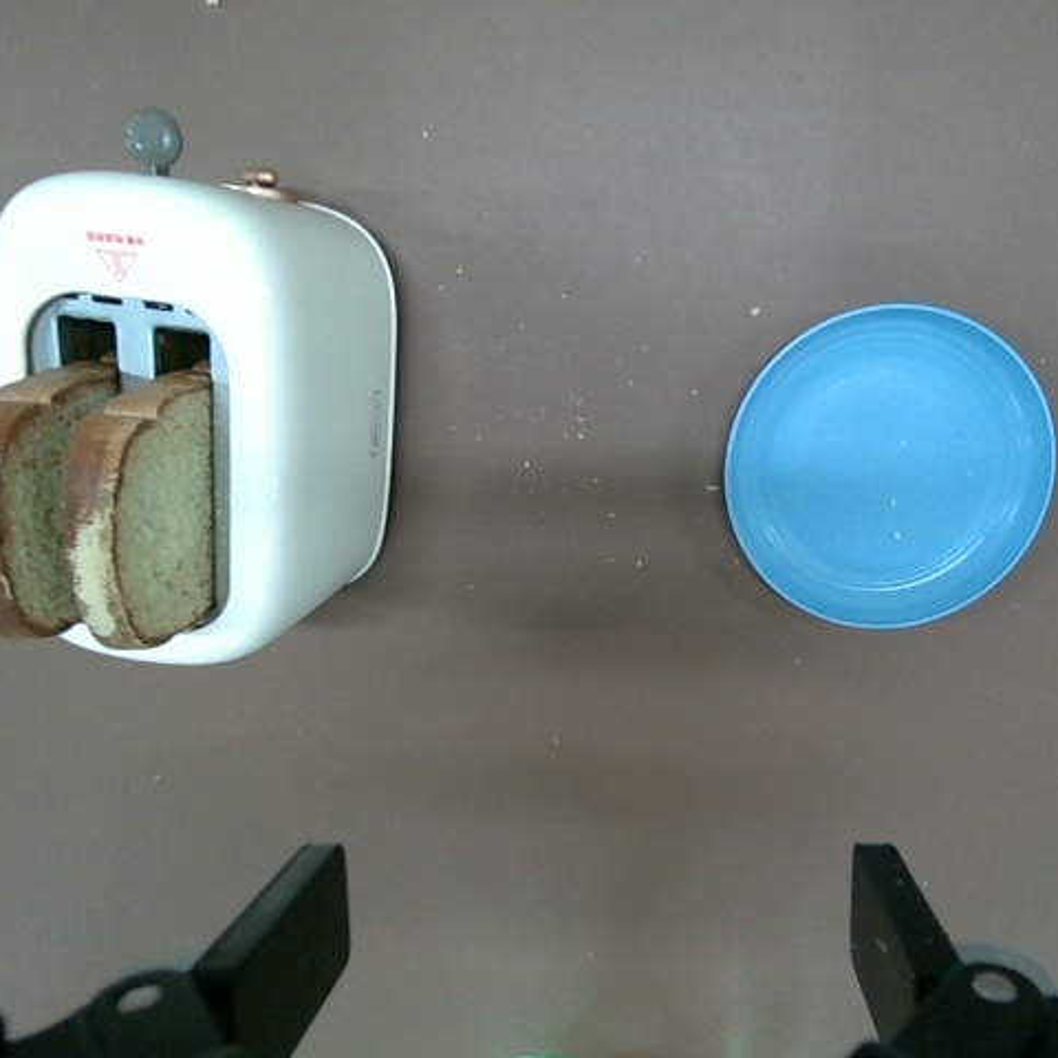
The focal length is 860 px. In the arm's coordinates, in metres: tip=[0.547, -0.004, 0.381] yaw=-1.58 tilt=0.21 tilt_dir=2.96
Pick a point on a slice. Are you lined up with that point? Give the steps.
Slice: pixel (5, 446)
Spot straight below the gripper: (663, 455)
Error right in the picture ≈ -0.236 m
Error up in the picture ≈ 0.054 m
Picture right, in the arm's axes = (cos(yaw), sin(yaw)) = (cos(-1.58), sin(-1.58)) = (-0.009, -1.000)
Picture up, in the arm's axes = (-sin(yaw), cos(yaw)) = (1.000, -0.009)
Move = error right · picture right + error up · picture up = -0.236 · (-0.009, -1.000) + 0.054 · (1.000, -0.009) = (0.056, 0.236) m
Goal = tip + move = (0.547, -0.004) + (0.056, 0.236) = (0.603, 0.232) m
Distance to move = √(0.056² + 0.236²) = 0.243 m
Lined up (within 0.02 m)? 0.243 ≥ 0.02, so no
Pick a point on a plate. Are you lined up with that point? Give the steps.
Plate: pixel (893, 441)
Spot straight below the gripper: (663, 455)
Error right in the picture ≈ 0.143 m
Error up in the picture ≈ 0.008 m
Picture right, in the arm's axes = (cos(yaw), sin(yaw)) = (cos(-1.58), sin(-1.58)) = (-0.009, -1.000)
Picture up, in the arm's axes = (-sin(yaw), cos(yaw)) = (1.000, -0.009)
Move = error right · picture right + error up · picture up = 0.143 · (-0.009, -1.000) + 0.008 · (1.000, -0.009) = (0.007, -0.143) m
Goal = tip + move = (0.547, -0.004) + (0.007, -0.143) = (0.554, -0.147) m
Distance to move = √(0.007² + (-0.143)²) = 0.143 m
Lined up (within 0.02 m)? 0.143 ≥ 0.02, so no
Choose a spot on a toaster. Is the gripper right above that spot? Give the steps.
Toaster: pixel (168, 274)
Spot straight below the gripper: (663, 455)
Error right in the picture ≈ -0.202 m
Error up in the picture ≈ 0.114 m
Picture right, in the arm's axes = (cos(yaw), sin(yaw)) = (cos(-1.58), sin(-1.58)) = (-0.009, -1.000)
Picture up, in the arm's axes = (-sin(yaw), cos(yaw)) = (1.000, -0.009)
Move = error right · picture right + error up · picture up = -0.202 · (-0.009, -1.000) + 0.114 · (1.000, -0.009) = (0.116, 0.201) m
Goal = tip + move = (0.547, -0.004) + (0.116, 0.201) = (0.663, 0.197) m
Distance to move = √(0.116² + 0.201²) = 0.232 m
Lined up (within 0.02 m)? 0.232 ≥ 0.02, so no
